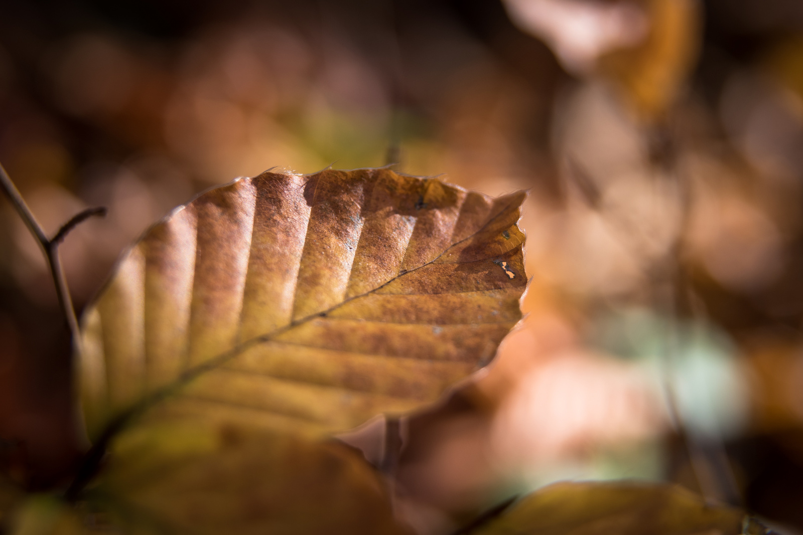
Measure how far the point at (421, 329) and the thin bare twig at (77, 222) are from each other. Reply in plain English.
In the real scene, the point at (421, 329) and the thin bare twig at (77, 222) are separated by 4.8 cm, point to point.

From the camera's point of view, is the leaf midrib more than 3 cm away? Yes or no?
yes

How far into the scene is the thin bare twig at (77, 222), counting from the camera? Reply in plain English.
From where the picture was taken, the thin bare twig at (77, 222) is about 7.4 cm away.

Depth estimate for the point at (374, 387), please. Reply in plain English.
The point at (374, 387) appears at a camera distance of 6.9 cm.

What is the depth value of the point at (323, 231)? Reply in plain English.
The depth of the point at (323, 231) is 7.0 cm.

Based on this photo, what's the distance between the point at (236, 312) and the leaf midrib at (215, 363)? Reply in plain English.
The point at (236, 312) and the leaf midrib at (215, 363) sit about 0.7 cm from each other.

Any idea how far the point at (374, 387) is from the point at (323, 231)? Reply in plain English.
A straight line from the point at (374, 387) to the point at (323, 231) would be 2.0 cm long.

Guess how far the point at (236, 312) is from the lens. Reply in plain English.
In camera coordinates, the point at (236, 312) has a depth of 7.1 cm.

